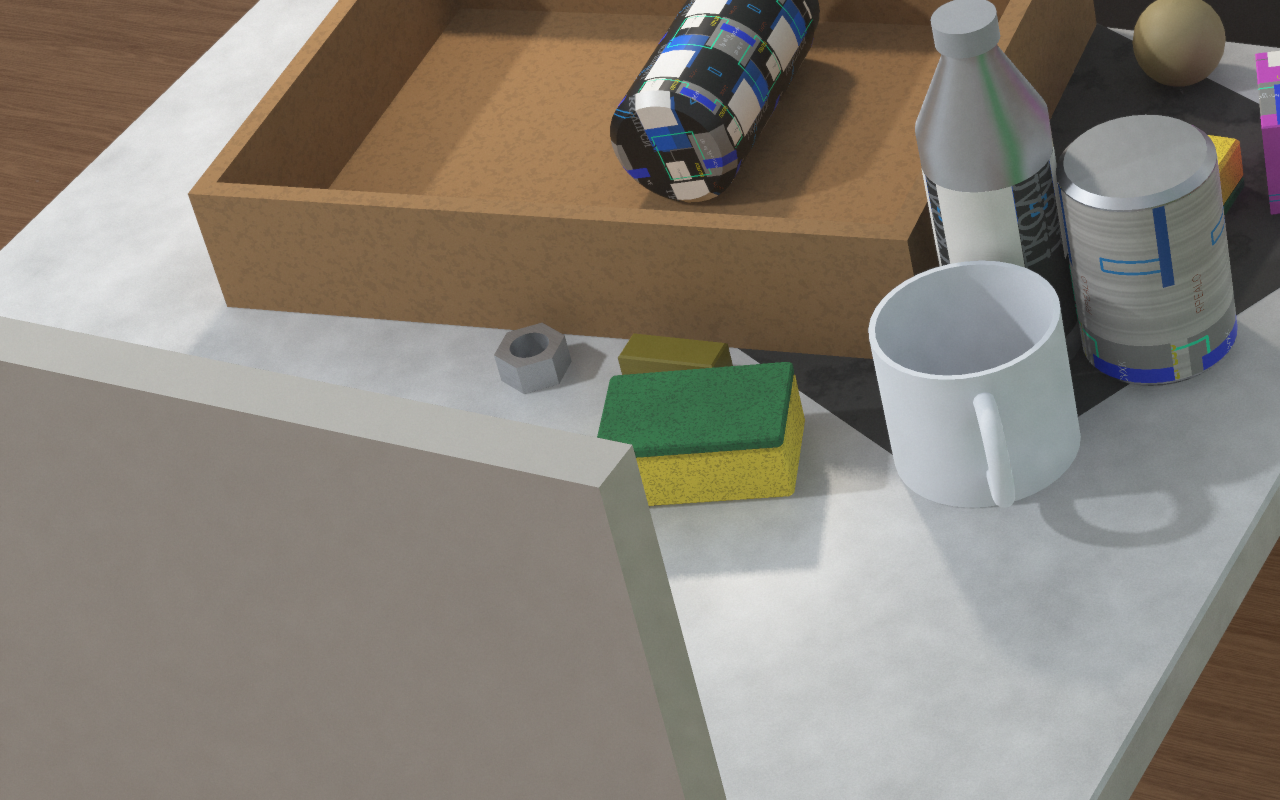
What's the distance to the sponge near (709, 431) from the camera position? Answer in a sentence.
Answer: The distance between the camera and the sponge near (709, 431) comes out to 5.1 ft.
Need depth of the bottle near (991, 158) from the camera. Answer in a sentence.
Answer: Looking through the camera, the bottle near (991, 158) is about 5.0 ft away.
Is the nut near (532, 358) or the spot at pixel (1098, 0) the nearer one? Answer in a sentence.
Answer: Comparing how far the nut near (532, 358) and the spot at pixel (1098, 0) are from the camera, the nearer is the nut near (532, 358).
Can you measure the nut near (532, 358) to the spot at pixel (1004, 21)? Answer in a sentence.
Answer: A string stretched from the nut near (532, 358) to the spot at pixel (1004, 21) would measure 1.0 ft.
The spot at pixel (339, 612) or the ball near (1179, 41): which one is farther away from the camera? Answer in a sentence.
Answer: Between the spot at pixel (339, 612) and the ball near (1179, 41), the one lying at greater depth is the ball near (1179, 41).
